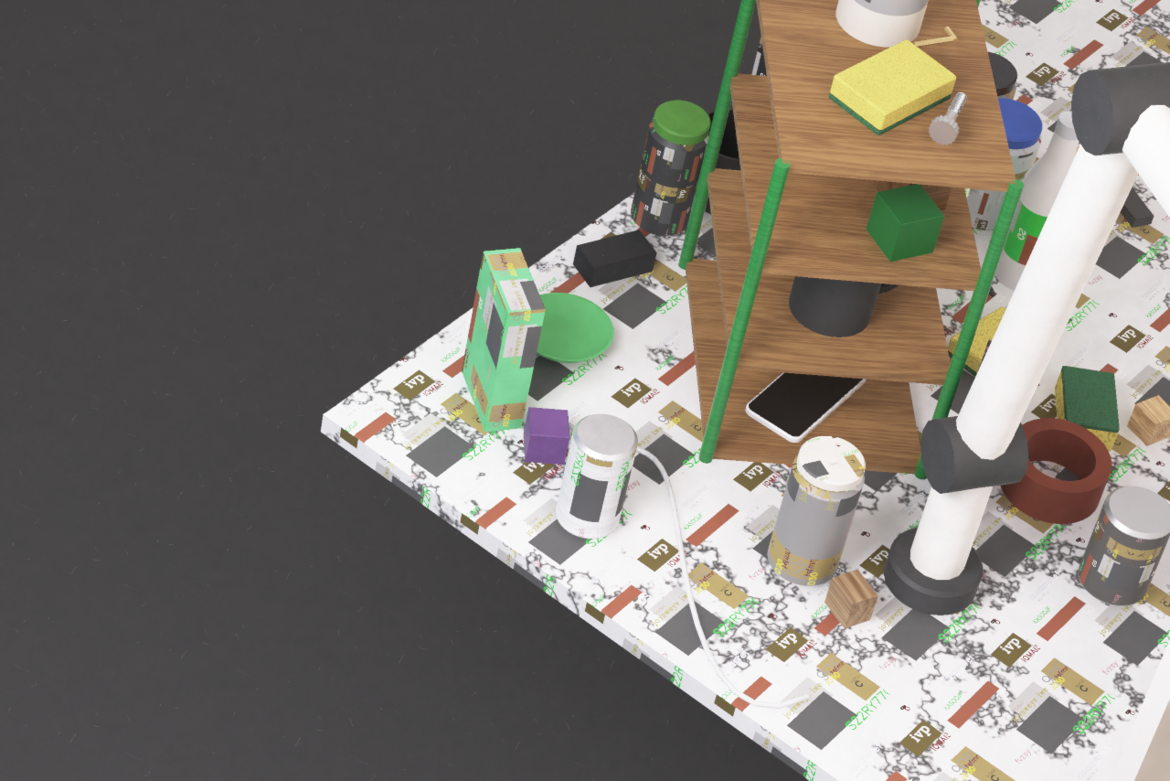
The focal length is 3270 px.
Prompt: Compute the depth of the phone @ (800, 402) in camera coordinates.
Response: 349 centimeters

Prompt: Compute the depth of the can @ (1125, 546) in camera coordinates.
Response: 331 centimeters

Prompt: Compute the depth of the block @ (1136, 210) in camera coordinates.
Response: 382 centimeters

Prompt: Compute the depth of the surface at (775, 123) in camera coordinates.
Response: 320 centimeters

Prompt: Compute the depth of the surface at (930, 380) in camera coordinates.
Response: 337 centimeters

